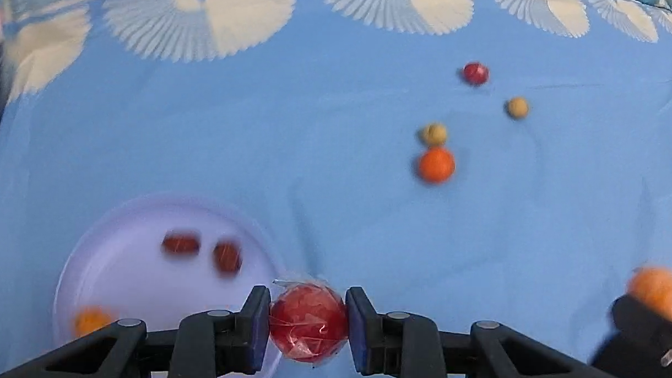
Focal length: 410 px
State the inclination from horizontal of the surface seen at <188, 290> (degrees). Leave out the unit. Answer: 2
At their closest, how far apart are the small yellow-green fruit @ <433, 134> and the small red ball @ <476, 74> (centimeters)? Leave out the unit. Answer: 11
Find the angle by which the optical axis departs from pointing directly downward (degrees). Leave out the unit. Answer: 31
